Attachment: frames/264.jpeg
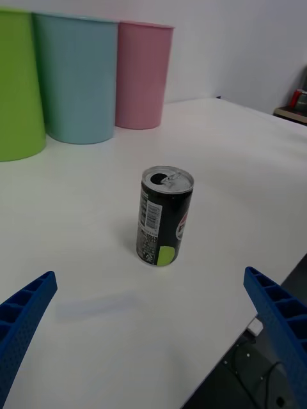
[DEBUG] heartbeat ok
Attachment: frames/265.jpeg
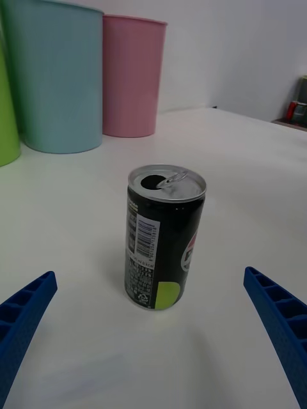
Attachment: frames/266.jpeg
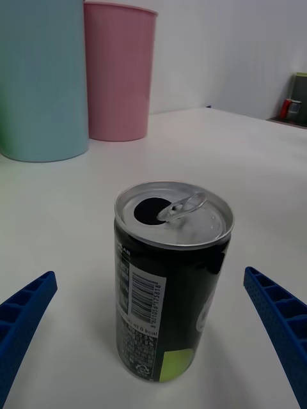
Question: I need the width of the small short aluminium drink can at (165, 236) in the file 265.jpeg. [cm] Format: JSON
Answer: {"result_cm": 4.8}

